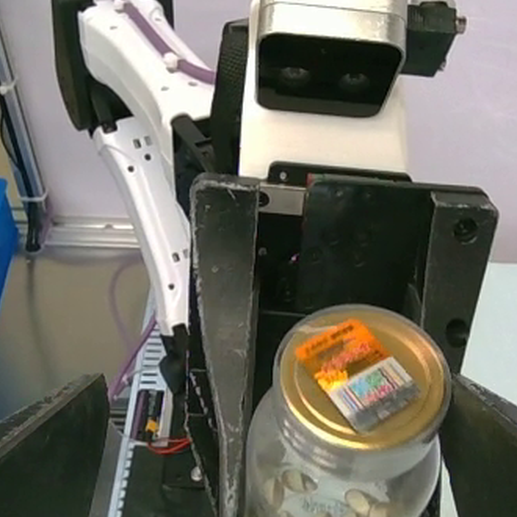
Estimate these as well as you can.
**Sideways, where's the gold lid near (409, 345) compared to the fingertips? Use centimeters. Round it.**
right 3 cm

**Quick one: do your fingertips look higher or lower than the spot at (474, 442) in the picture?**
higher

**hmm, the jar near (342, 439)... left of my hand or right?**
right

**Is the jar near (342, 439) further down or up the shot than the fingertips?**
down

